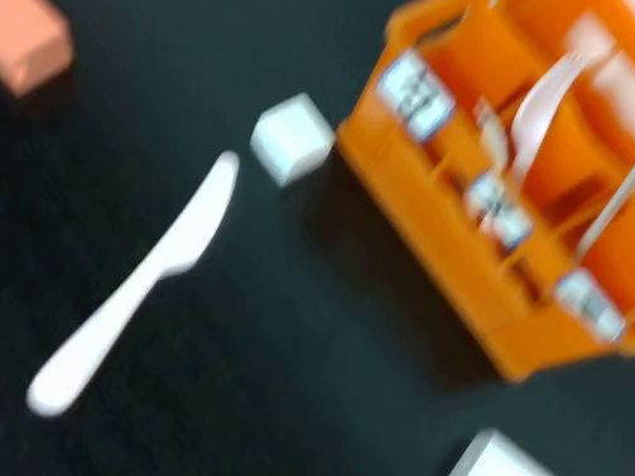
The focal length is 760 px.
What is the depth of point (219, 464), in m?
0.412
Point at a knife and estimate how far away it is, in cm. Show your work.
Pixel: (139, 287)
Opposite edges: (35, 413), (238, 173)
Size in pixels = √((238 − 35)² + (413 − 173)²) = 314 px
Physical size ≈ 17.1 cm
Depth = focal length × physical size ÷ size in pixels = 760 × 17.1 ÷ 314 = 41.4 cm
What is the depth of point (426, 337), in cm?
47.0
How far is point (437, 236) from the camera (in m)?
0.451
